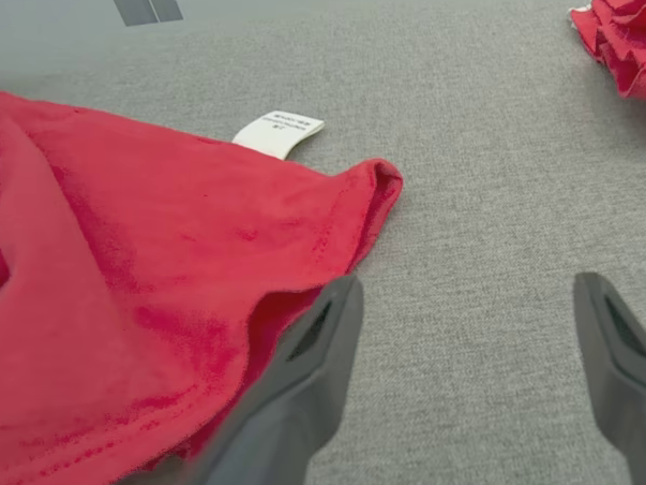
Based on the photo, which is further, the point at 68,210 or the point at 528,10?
the point at 528,10

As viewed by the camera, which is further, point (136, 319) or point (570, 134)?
point (570, 134)

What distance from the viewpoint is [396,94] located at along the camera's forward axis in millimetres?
261

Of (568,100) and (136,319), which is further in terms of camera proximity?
(568,100)

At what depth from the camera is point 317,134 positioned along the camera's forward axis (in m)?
0.247

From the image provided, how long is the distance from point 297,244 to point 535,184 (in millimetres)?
95

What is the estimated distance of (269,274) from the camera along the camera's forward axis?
186mm

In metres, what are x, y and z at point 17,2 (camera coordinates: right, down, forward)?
(-0.372, -0.298, 0.745)

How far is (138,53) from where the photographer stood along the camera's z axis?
13.96 inches

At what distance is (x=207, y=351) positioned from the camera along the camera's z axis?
0.551ft

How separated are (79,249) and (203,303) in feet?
0.135

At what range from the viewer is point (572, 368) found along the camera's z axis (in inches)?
5.66

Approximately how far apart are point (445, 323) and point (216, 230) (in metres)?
0.090

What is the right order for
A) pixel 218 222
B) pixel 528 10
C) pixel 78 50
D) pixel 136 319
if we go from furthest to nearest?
1. pixel 78 50
2. pixel 528 10
3. pixel 218 222
4. pixel 136 319

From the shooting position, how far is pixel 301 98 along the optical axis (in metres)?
0.273

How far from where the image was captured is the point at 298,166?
22.0 cm

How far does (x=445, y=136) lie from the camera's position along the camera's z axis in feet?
0.753

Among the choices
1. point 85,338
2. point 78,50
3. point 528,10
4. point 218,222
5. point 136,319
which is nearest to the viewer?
point 85,338

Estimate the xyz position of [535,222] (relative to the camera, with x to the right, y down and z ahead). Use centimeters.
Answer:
(7.7, -0.7, 18.4)

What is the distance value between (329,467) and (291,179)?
4.37 inches

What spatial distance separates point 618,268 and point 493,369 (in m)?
0.059

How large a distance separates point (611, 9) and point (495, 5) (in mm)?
91

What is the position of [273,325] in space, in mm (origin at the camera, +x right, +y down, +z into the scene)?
(-14, 26, 170)
